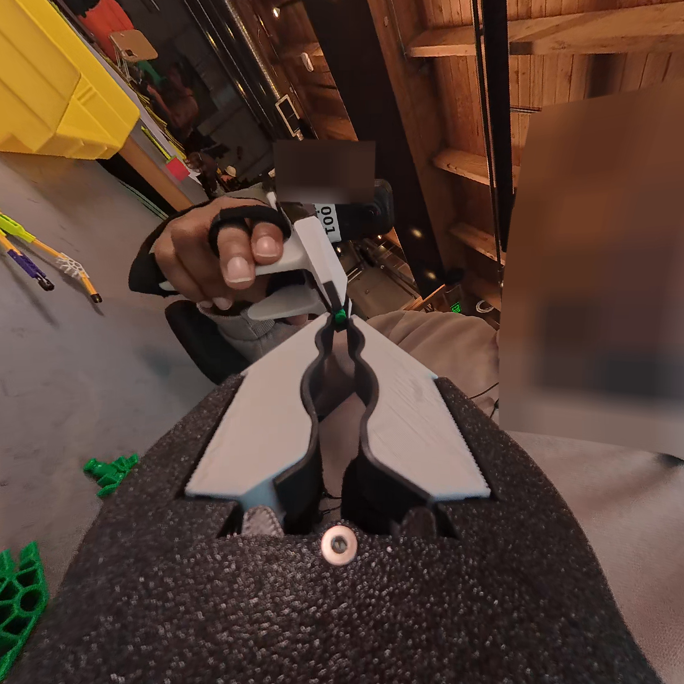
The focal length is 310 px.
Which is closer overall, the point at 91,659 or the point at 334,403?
the point at 91,659

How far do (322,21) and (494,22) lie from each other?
2015mm

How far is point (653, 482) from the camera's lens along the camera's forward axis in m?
0.233

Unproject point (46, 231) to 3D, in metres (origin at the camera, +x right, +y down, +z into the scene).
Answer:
(-0.237, -0.089, 0.254)

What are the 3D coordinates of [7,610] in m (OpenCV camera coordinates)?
(-0.105, 0.085, 0.096)

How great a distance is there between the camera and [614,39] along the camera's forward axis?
1.927 m

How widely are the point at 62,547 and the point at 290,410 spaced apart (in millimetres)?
123

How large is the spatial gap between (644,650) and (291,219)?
33.5cm

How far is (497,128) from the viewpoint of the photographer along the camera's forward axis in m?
2.838

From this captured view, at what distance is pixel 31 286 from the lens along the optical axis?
0.655ft

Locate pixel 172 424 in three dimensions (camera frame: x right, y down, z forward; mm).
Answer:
(-123, 60, 224)

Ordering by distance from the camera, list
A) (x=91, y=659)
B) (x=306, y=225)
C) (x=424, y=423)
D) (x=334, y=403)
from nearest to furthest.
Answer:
(x=91, y=659)
(x=424, y=423)
(x=306, y=225)
(x=334, y=403)

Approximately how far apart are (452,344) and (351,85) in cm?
455.6

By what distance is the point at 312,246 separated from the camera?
16.6cm

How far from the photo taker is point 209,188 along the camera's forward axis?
1506 millimetres

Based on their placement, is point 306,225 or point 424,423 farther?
point 306,225

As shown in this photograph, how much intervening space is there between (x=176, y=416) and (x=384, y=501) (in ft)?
0.695

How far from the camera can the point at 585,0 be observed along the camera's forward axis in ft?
6.992

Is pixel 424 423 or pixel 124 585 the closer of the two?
pixel 124 585

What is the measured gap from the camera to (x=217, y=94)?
5040mm

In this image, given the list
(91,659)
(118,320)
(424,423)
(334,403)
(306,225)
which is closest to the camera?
(91,659)

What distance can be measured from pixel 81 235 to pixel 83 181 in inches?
5.78

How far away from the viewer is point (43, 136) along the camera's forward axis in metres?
0.260
